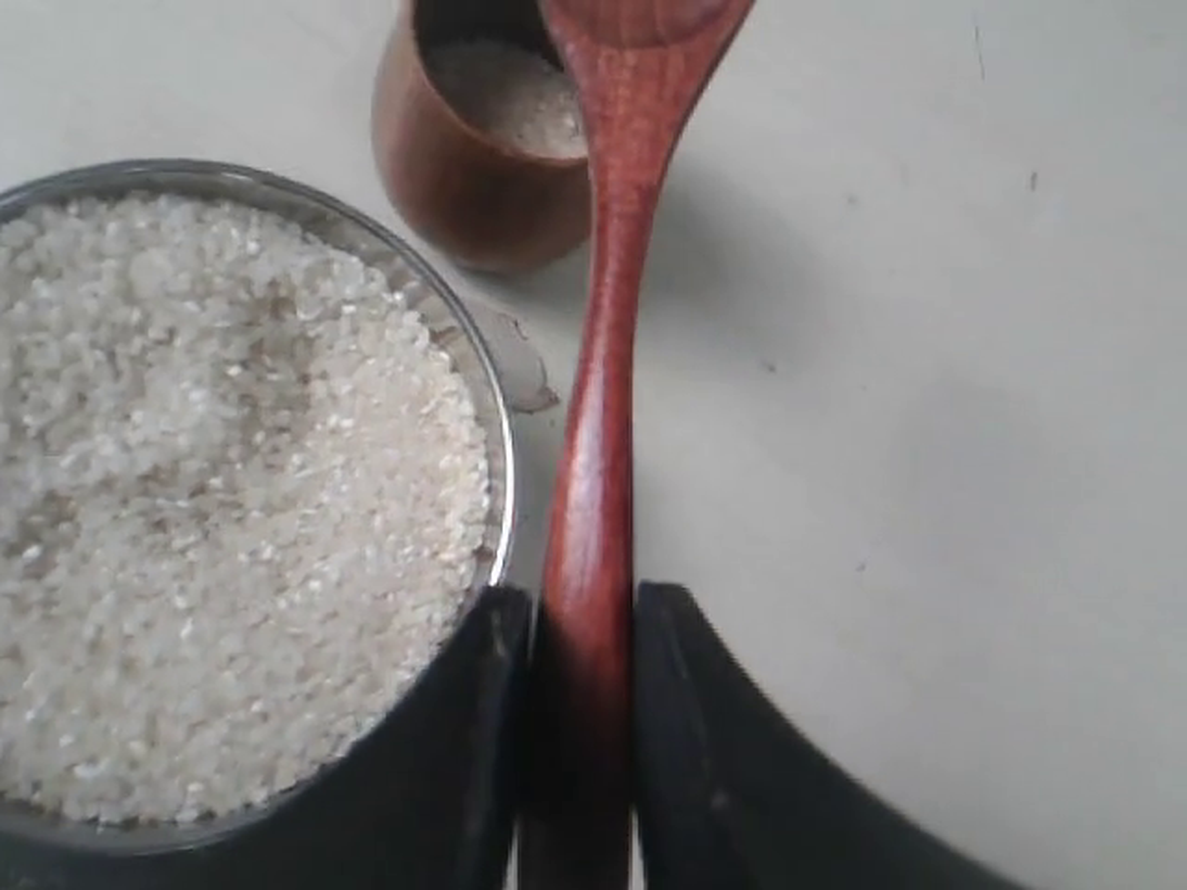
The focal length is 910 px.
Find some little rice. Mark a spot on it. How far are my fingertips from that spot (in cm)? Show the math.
Where the fingertips would meet: at (586, 649), depth ≈ 12.0 cm
Little rice: at (245, 505), depth ≈ 20.5 cm
Ahead = object depth - fingertip depth = 20.5 - 12.0 = 8.5 cm
Right of the fingertips ≈ -7.6 cm
Down from the fingertips ≈ -1.0 cm
Straight-line distance = sqrt(ahead^2 + right^2 + down^2) = sqrt(8.5^2 + (-7.6)^2 + (-1.0)^2) = 11.4 cm
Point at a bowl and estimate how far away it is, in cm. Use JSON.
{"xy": [421, 286], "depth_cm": 21.6}
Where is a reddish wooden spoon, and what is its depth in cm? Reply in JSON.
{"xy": [640, 56], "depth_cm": 12.6}
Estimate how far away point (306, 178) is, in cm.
27.5
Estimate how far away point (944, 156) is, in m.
0.35
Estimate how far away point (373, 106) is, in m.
0.24
